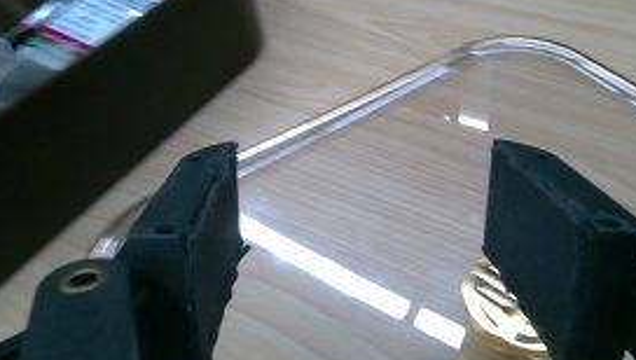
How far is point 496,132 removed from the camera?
22.7 centimetres

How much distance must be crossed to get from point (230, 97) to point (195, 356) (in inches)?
8.21

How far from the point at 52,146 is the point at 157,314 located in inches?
6.15

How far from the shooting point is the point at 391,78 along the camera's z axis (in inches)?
10.27

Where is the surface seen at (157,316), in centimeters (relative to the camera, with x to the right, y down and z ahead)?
(-2.2, 1.9, 7.3)

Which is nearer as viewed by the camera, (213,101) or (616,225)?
(616,225)

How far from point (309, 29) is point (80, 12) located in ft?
0.411

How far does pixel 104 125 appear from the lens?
0.712 ft

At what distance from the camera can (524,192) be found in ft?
0.279

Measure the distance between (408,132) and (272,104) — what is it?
0.072 metres

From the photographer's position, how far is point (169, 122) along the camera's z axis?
9.79 inches

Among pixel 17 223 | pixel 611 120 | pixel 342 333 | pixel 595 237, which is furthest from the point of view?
pixel 611 120

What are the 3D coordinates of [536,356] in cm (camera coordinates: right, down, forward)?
(6.0, 4.8, 14.1)

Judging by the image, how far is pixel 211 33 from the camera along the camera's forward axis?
247 mm

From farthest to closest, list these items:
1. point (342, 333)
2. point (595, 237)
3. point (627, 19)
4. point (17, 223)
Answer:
1. point (627, 19)
2. point (17, 223)
3. point (342, 333)
4. point (595, 237)

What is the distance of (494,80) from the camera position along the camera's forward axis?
0.249 meters

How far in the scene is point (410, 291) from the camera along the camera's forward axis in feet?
0.607

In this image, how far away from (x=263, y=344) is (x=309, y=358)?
0.017 metres

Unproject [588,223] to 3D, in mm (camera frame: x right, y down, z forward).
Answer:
(37, 6, 70)

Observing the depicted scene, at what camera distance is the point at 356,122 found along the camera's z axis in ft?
0.796

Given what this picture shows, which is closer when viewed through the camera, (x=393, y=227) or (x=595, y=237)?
(x=595, y=237)

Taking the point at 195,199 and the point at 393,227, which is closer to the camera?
the point at 195,199

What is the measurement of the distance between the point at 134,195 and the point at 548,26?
23.2 centimetres
